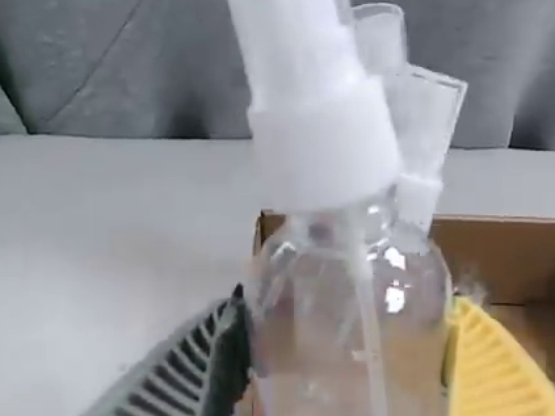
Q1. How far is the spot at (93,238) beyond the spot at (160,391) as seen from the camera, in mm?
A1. 234

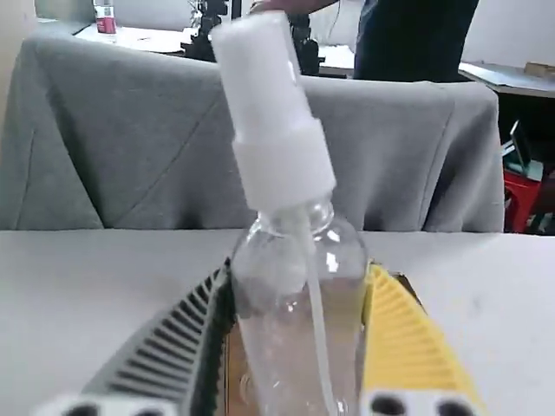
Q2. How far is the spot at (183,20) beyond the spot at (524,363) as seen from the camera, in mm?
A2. 1489

